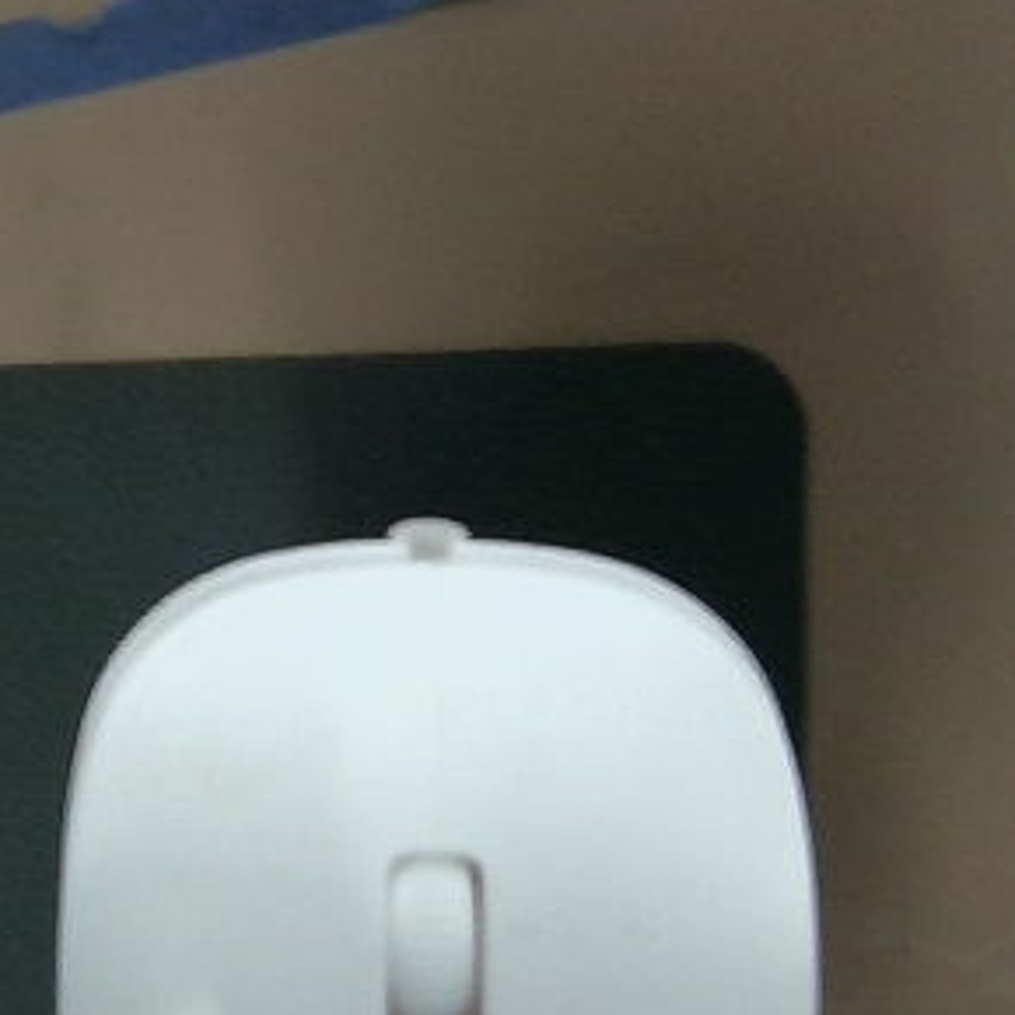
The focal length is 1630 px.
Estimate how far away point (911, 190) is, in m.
0.194
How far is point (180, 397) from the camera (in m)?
0.198
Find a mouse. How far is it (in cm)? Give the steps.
Location: (442, 953)
Opposite edges: (61, 950), (817, 950)
Apparent span = 817 - 61 = 756 px
True span ~ 5.8 cm
Depth = focal length * true span / apparent span = 1630 * 5.8 / 756 = 12.5 cm
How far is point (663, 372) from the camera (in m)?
0.196
